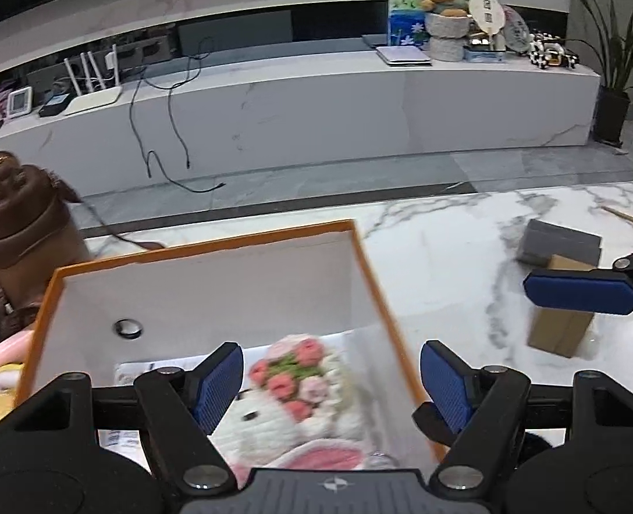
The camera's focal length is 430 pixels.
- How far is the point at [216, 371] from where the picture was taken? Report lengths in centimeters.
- About 12.0 cm
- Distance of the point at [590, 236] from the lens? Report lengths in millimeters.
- About 320 mm
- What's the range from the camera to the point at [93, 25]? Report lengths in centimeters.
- About 119.8 cm
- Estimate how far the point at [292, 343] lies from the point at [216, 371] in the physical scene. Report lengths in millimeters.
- About 140 mm
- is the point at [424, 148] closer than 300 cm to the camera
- Yes
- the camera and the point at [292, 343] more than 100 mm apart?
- Yes
